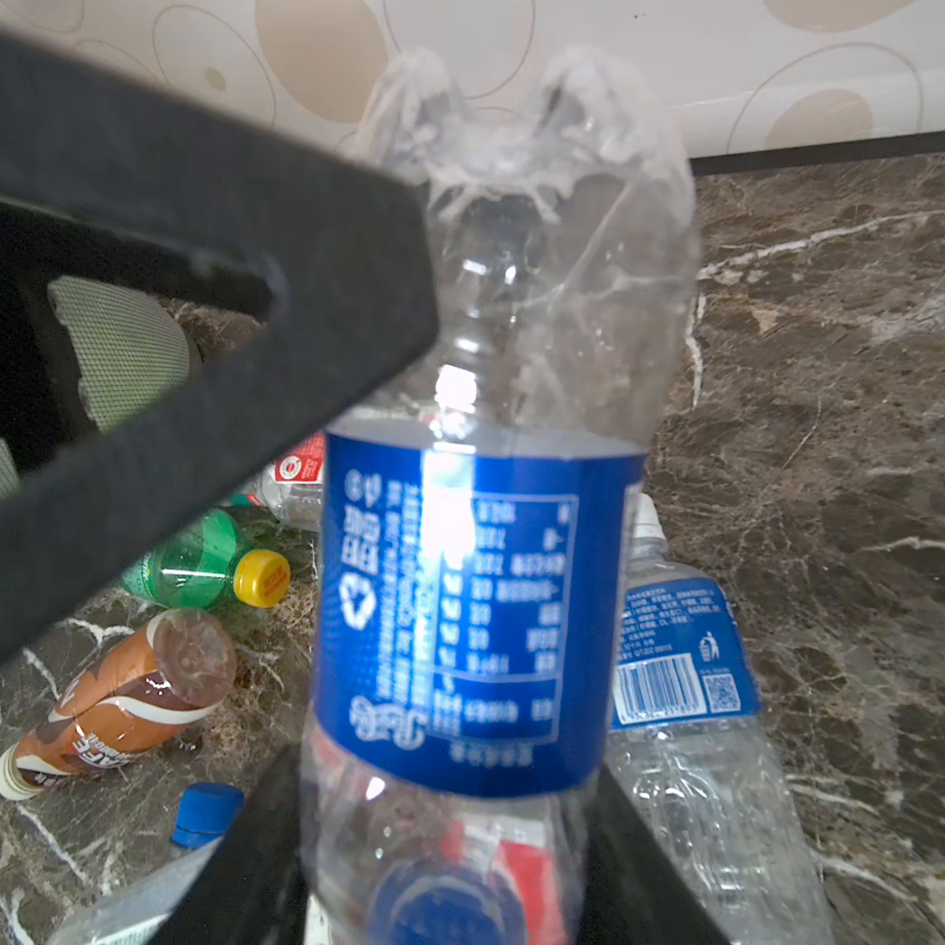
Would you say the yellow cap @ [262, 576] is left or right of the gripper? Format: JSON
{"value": "left"}

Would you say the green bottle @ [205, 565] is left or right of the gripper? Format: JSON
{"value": "left"}

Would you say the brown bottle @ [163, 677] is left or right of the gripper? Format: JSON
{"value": "left"}

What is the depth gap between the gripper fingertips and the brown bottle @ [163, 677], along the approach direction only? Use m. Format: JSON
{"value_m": 0.133}

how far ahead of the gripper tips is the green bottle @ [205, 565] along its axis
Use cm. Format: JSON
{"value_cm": 19.1}

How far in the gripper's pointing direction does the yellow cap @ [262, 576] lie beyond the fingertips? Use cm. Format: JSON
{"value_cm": 17.7}

